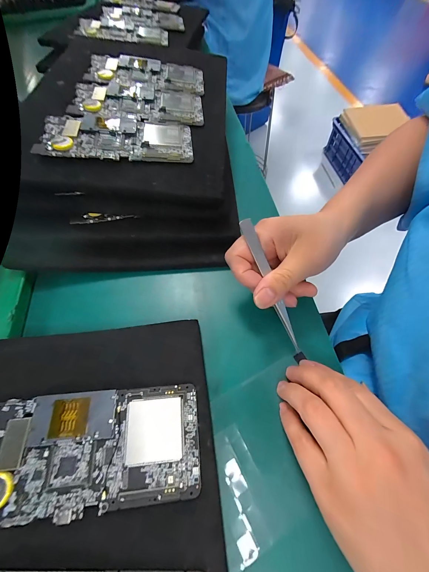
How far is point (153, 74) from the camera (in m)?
0.328
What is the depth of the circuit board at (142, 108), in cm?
29.3
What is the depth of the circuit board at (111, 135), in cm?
25.6
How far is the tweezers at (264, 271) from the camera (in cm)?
20.6
